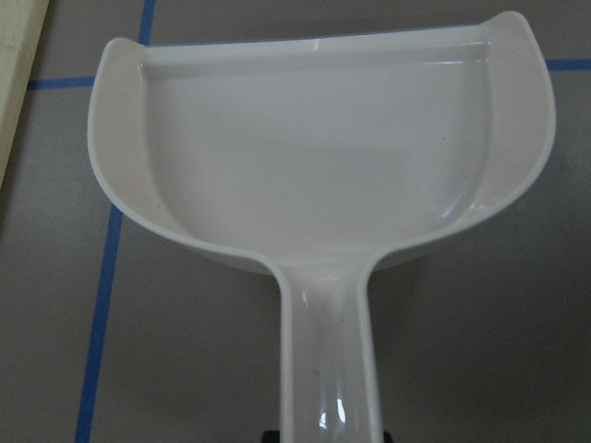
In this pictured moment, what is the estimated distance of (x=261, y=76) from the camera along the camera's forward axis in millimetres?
261

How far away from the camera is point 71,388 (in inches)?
11.30

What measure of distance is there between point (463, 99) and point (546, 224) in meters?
0.111

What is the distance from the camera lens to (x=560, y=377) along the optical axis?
0.263 metres

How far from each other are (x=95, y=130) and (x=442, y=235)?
0.163m

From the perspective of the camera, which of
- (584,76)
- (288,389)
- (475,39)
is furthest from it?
(584,76)

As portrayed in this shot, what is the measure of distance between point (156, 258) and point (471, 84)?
0.778ft

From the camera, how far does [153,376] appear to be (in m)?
0.285

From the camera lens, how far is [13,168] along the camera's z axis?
1.125 feet

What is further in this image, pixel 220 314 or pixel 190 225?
pixel 220 314

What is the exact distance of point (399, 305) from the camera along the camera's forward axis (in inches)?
11.17

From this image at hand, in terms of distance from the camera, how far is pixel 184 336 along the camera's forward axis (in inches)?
11.45

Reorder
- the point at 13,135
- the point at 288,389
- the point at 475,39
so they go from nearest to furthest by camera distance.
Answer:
the point at 288,389 → the point at 475,39 → the point at 13,135

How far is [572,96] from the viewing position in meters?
0.319

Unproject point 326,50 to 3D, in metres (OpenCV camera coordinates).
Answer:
(0.018, -0.105, 0.259)

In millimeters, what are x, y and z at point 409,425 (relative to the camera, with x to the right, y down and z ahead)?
(69, 123, 262)

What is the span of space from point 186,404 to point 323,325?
16.8 centimetres

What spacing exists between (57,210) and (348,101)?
9.21 inches

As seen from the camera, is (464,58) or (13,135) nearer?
(464,58)

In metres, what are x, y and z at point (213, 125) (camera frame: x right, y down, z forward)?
(-0.049, -0.059, 0.255)

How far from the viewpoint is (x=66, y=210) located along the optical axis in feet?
1.074

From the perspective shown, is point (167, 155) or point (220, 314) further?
point (220, 314)

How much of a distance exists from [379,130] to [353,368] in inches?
5.90
